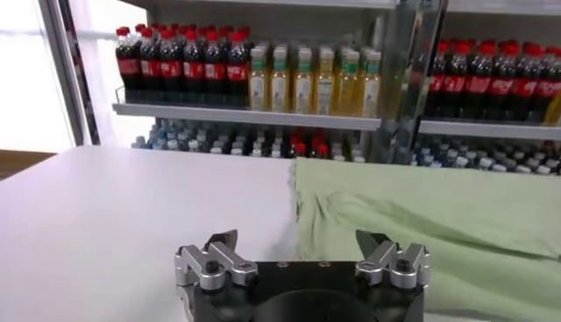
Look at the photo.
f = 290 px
does the point at (199,92) sit closer to the lens than the point at (521,25) does
(Y/N)
Y
does the point at (335,231) sit closer to the lens than the point at (301,50) does
(Y/N)
Y
does the point at (415,107) sit closer to the lens than the point at (221,133) does
(Y/N)
Y
What's the z-distance of the point at (328,92) from the camera (centimeters)?
About 90.6 cm from the camera.
What distance separates the point at (221,133) from the point at (521,25) (centimeters)?
About 122.2 cm.
